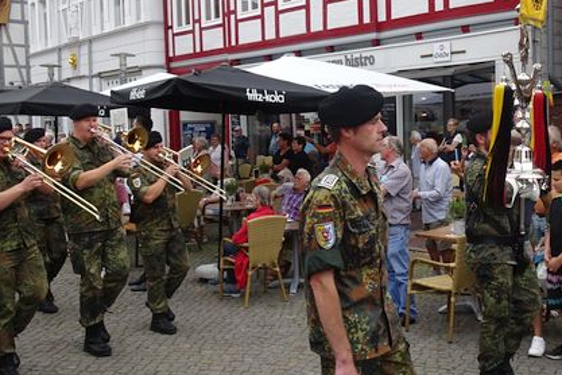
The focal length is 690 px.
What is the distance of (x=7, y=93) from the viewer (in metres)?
13.2

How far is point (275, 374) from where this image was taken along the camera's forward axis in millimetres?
5414

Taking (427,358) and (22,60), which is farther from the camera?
(22,60)

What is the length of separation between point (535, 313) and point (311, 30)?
1340 cm

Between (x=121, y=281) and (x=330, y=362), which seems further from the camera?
(x=121, y=281)

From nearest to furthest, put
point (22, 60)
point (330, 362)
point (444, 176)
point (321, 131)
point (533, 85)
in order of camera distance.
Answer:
point (330, 362), point (533, 85), point (444, 176), point (321, 131), point (22, 60)

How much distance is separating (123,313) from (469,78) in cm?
940

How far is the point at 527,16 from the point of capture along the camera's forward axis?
468 centimetres

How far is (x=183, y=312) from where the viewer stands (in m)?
7.44

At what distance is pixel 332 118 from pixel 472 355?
11.2 ft

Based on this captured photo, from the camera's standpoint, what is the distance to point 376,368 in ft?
10.1

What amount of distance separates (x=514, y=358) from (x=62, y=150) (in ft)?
13.9

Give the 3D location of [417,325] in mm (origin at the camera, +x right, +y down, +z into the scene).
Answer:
(1302, 1318, 6515)

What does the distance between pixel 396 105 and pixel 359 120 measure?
1323 centimetres

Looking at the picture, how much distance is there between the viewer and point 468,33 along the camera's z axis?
13.7 meters

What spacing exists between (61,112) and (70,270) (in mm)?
3504

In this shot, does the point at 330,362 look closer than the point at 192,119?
Yes

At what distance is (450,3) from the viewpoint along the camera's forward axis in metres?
13.9

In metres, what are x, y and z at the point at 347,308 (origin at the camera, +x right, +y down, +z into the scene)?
(0.29, 0.52, 2.98)

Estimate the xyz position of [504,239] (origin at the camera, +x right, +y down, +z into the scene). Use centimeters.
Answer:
(151, 35, 453)

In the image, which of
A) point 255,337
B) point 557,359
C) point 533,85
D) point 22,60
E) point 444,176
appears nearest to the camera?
point 533,85

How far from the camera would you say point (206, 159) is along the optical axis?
9.19 meters

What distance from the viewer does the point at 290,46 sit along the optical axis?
17920mm
